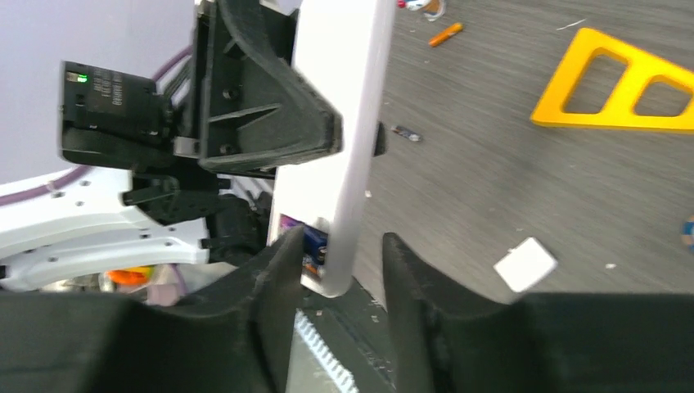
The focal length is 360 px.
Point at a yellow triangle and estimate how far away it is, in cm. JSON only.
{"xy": [649, 69], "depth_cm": 29.9}
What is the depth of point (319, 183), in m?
0.14
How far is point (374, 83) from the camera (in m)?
0.14
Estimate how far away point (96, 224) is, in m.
0.31
